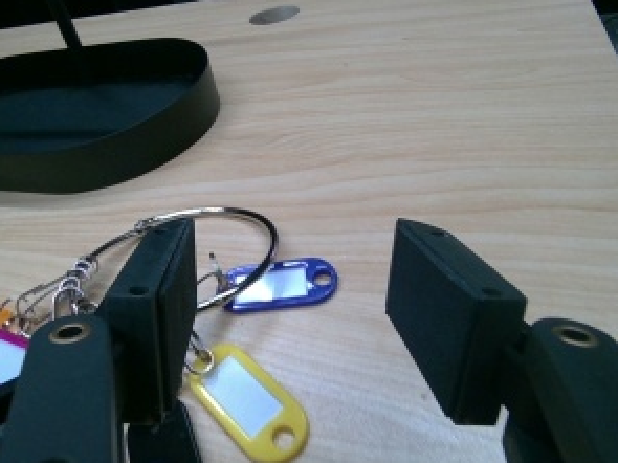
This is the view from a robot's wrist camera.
The z-distance from the camera to the point at (438,447) is 129 mm.
The scene depth at the point at (195,367) is 151 mm.
Going straight from the point at (275,126) to the point at (195,367) covers 167 mm.
Measured from the camera, the point at (145,227) is 214 mm away.
As the crow flies, the point at (493,197) to the point at (438,447) is 113 mm.
Along the camera's viewing axis, the point at (562,298) is 162 mm out.
